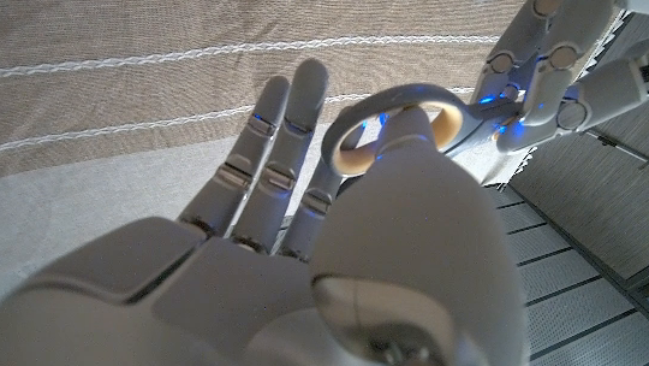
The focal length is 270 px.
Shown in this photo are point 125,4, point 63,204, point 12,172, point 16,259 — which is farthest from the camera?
point 16,259

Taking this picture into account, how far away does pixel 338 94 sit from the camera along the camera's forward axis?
1.917ft

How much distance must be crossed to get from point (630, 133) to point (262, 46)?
6.333ft

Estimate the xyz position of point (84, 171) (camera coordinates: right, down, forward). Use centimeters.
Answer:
(-47.7, -2.0, 54.3)

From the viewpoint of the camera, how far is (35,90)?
440 mm

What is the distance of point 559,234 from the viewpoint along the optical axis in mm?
1782

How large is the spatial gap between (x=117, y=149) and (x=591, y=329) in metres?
2.081

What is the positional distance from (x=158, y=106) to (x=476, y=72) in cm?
69.6

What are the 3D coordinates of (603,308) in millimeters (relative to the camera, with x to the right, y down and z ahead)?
(1501, 624, 1383)

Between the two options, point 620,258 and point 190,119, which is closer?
point 190,119

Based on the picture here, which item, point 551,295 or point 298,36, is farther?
point 551,295

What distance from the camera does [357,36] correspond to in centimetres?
52.1

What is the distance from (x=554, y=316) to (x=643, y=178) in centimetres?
79.4

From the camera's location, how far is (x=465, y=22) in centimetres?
55.9

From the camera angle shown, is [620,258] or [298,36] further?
[620,258]

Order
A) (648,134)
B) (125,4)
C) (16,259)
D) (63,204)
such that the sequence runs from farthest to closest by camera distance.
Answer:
(648,134), (16,259), (63,204), (125,4)

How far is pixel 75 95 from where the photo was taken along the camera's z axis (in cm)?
45.8

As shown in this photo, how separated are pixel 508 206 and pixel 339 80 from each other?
6.531 ft

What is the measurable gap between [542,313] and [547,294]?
6.22 inches

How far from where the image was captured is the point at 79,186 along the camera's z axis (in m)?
0.560

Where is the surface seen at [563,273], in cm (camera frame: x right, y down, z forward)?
(144.6, 50.9, 157.2)

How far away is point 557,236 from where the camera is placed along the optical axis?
176.8cm

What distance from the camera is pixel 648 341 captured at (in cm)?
125.8
